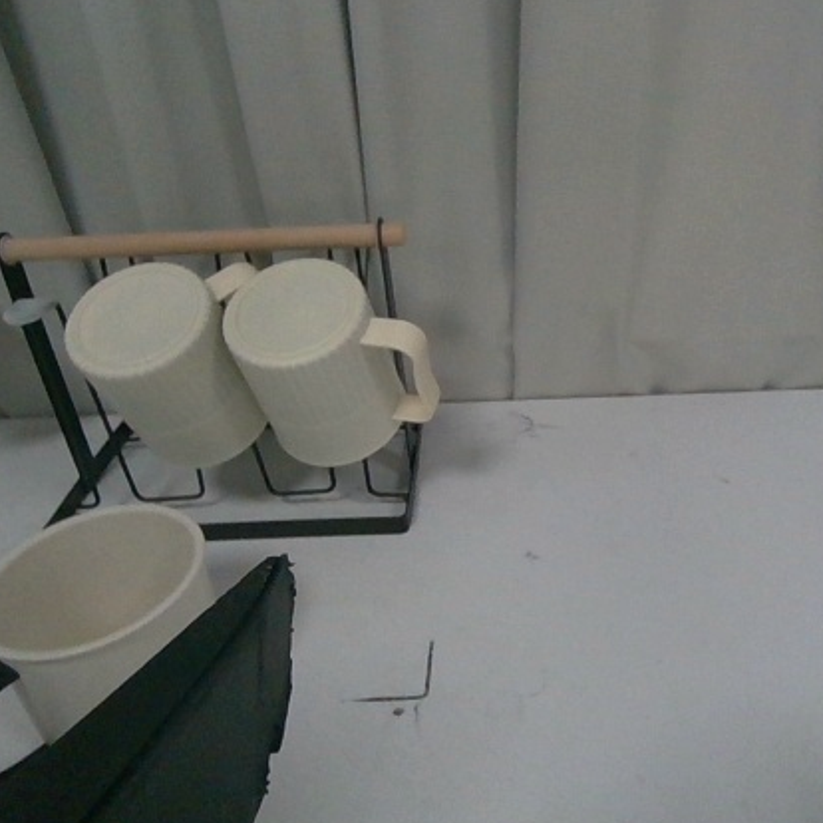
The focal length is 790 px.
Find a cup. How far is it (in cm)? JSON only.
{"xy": [146, 329], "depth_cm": 39.7}
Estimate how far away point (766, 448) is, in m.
0.564
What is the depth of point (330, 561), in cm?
47.2
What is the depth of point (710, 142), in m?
0.499
